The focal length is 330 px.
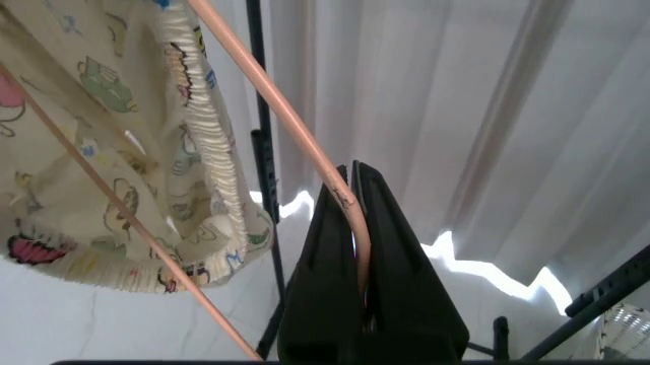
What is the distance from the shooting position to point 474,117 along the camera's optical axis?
0.92 metres

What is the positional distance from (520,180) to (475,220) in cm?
22.5

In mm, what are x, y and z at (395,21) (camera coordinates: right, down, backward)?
(186, -403, -831)

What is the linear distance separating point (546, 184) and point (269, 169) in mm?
829

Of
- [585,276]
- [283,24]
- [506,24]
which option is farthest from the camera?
[585,276]

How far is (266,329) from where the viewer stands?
104.0cm

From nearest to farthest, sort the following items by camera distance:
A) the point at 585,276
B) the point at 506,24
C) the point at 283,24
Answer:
the point at 506,24 → the point at 283,24 → the point at 585,276

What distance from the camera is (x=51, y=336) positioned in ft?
3.26

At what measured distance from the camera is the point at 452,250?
1.28 m

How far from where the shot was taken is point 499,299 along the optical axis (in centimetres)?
114.3

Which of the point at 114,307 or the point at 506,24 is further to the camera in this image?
the point at 114,307

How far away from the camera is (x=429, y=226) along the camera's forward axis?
127.3 centimetres

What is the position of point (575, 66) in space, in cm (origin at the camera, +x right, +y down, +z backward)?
(57.5, -25.9, -73.6)

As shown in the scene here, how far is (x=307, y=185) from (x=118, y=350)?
2.817 feet

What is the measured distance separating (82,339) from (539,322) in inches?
57.89

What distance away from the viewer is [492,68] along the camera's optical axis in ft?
2.67

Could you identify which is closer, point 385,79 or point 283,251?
point 385,79

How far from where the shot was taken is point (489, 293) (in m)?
1.16

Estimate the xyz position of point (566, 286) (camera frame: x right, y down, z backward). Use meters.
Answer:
(0.880, 0.385, -1.165)

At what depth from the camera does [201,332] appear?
3.371ft

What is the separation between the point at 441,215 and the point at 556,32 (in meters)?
0.68

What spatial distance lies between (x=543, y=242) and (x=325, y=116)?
85.7cm

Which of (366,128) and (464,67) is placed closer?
(464,67)
